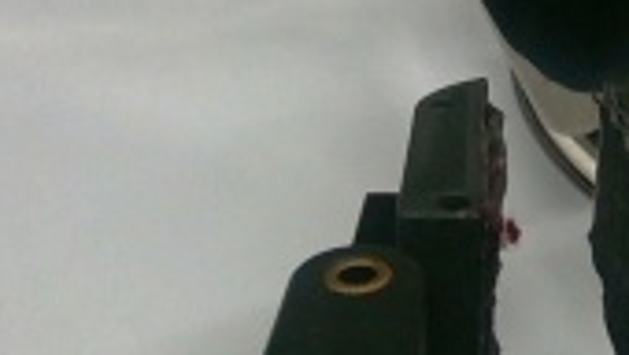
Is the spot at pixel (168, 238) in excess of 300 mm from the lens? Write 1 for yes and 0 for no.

0

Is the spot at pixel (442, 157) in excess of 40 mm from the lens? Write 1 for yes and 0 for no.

1

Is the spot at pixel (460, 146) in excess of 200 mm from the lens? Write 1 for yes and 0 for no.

0

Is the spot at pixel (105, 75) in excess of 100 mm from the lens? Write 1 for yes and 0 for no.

1

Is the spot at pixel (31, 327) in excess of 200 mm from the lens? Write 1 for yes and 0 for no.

0

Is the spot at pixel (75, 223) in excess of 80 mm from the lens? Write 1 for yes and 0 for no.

1

